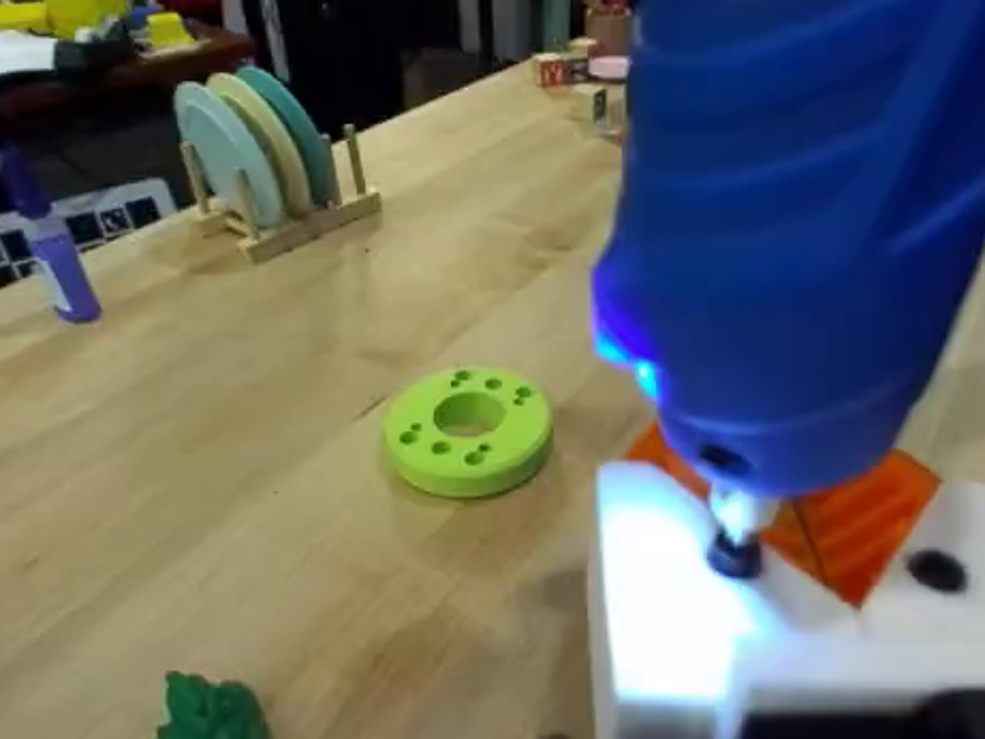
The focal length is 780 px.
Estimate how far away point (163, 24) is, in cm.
147.1
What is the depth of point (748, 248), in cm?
10.6
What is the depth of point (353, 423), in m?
0.44
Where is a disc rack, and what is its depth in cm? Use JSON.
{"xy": [272, 152], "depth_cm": 56.1}
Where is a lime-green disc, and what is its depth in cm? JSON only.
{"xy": [468, 432], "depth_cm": 42.9}
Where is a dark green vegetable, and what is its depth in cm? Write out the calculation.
Location: (208, 705)
Edge pixels: (163, 704), (261, 704)
Apparent size = 261 - 163 = 98 px
Physical size: about 3.4 cm
Depth = focal length * physical size / apparent size = 780 * 3.4 / 98 = 27.1 cm
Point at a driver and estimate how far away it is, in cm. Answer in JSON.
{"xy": [825, 206], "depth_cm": 10.0}
